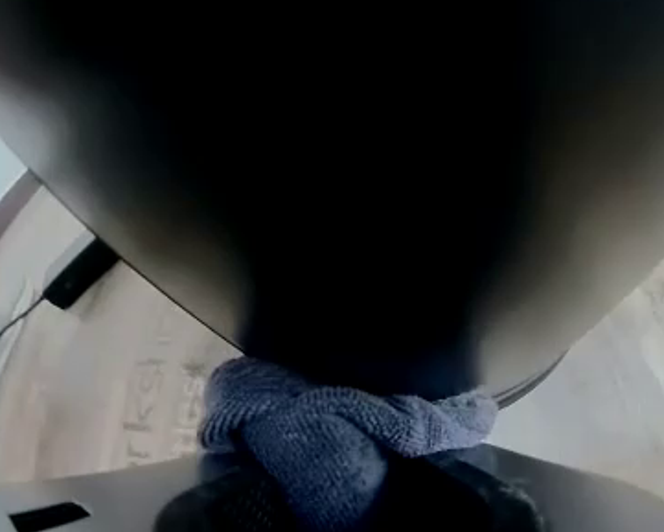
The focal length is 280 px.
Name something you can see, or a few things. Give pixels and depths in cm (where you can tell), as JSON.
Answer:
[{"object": "bunched blue cloth", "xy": [320, 431], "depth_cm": 7.4}, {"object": "dark bin wall", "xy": [361, 102]}]

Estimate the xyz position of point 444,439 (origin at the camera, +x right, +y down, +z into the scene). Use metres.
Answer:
(0.036, 0.055, 0.075)

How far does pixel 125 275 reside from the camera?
23.0 centimetres

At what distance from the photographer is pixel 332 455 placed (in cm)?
7.1

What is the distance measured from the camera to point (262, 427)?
7.7 cm

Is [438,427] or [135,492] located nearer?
[135,492]

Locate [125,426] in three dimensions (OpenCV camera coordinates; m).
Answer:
(-0.131, 0.096, 0.138)

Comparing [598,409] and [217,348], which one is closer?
[598,409]

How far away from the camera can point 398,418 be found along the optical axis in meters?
0.08

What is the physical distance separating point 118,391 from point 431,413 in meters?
0.20

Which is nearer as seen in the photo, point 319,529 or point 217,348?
point 319,529

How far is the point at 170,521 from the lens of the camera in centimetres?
4.0

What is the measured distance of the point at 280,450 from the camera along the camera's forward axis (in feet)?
0.24

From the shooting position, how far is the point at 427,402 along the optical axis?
84 mm

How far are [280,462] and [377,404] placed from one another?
35 millimetres

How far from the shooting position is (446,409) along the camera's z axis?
0.08 meters

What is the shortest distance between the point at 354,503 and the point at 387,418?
0.03 meters
